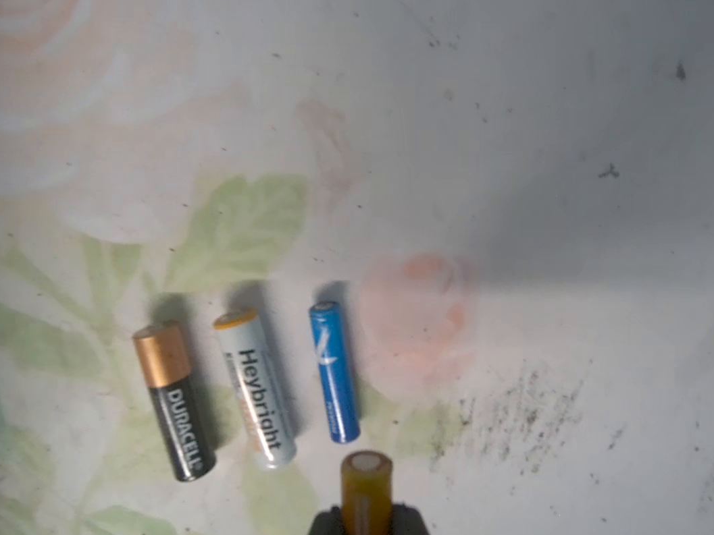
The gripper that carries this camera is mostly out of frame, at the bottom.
Prompt: In the wrist camera image, what side-to-side and up-down translation aligns the tool tip with the orange battery @ (x=367, y=479)?
Response: right 0.1 in; up 0.6 in

Prompt: What distance is the orange battery @ (x=367, y=479) from the camera at?
Response: 3.4 in

